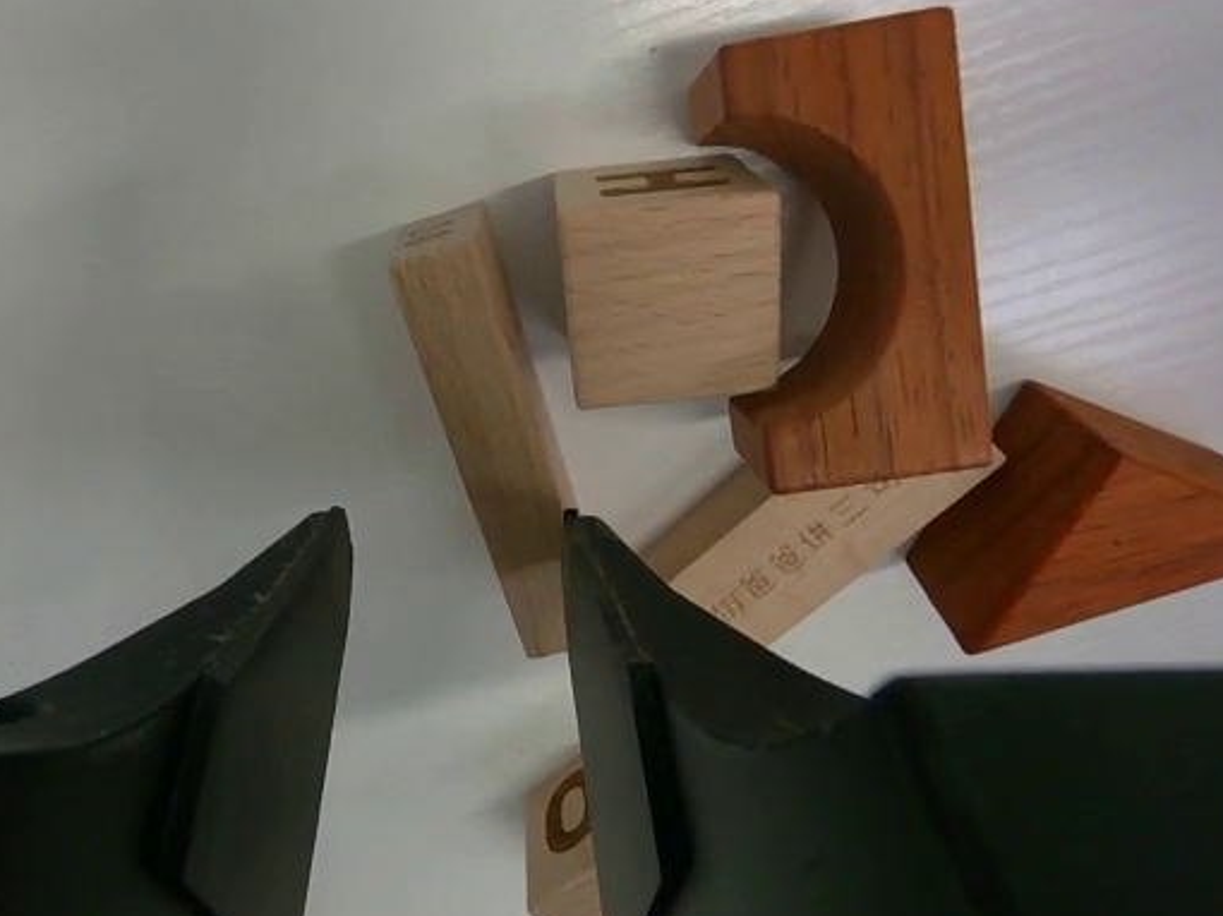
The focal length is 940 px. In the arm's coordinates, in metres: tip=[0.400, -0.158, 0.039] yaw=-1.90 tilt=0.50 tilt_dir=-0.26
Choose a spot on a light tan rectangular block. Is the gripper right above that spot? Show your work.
Light tan rectangular block: at (562, 857)
Going straight down, the gripper lands at: (453, 514)
Offset right in the picture ≈ 0.021 m
Offset up in the picture ≈ -0.083 m
Picture right, in the arm's axes = (cos(yaw), sin(yaw)) = (cos(-1.90), sin(-1.90)) = (-0.323, -0.946)
Picture up, in the arm's axes = (-sin(yaw), cos(yaw)) = (0.946, -0.323)
Move = offset right × picture right + offset up × picture up = 0.021 × (-0.323, -0.946) + (-0.083) × (0.946, -0.323) = (-0.085, 0.007) m
New position = tip + move = (0.400, -0.158) + (-0.085, 0.007) = (0.315, -0.151) m
Distance to move = √((-0.085)² + 0.007²) = 0.085 m
Lined up (within 0.02 m)? 0.085 ≥ 0.02, so no
